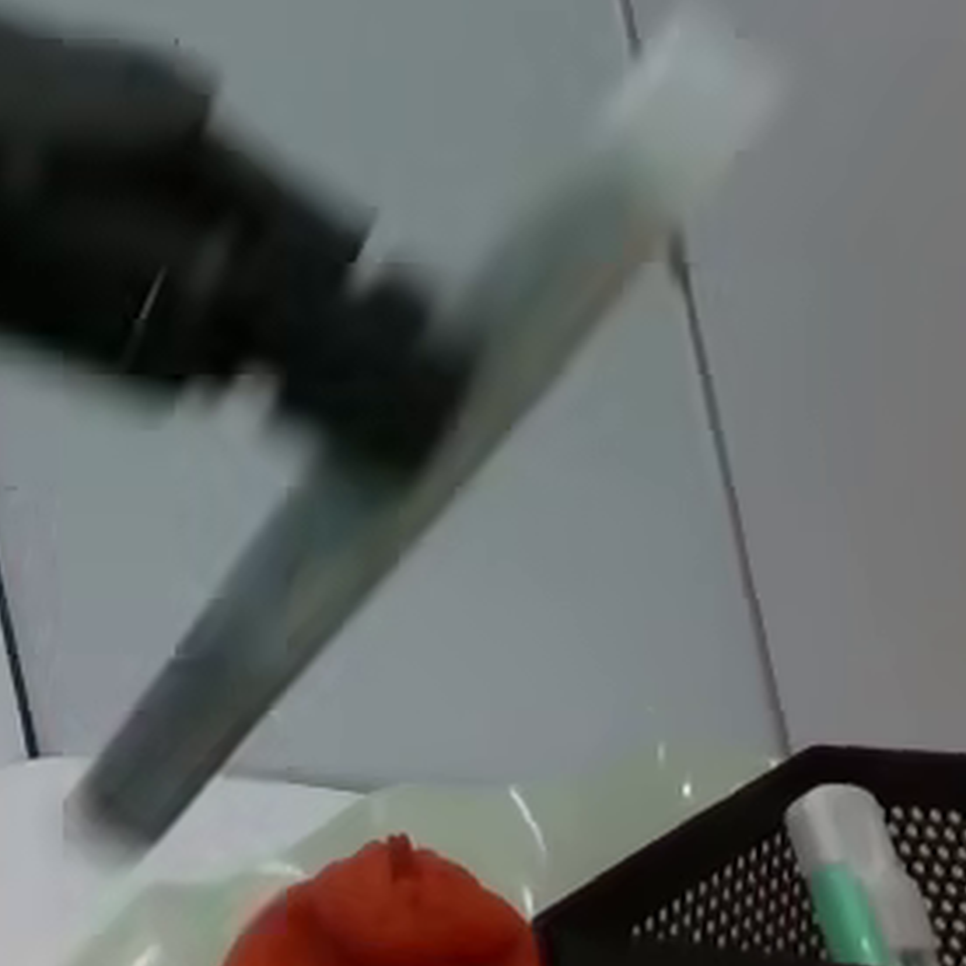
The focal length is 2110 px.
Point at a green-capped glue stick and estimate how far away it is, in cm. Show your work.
Position in the image: (869, 880)
Edges: (813, 904), (903, 874)
Span in pixels = √((903 − 813)² + (904 − 874)²) = 95 px
Real span ≈ 1.4 cm
Depth = focal length × real span / span in pixels = 2110 × 1.4 / 95 = 31.1 cm
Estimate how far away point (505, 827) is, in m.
0.532
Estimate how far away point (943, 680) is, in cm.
57.6
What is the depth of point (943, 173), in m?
0.549
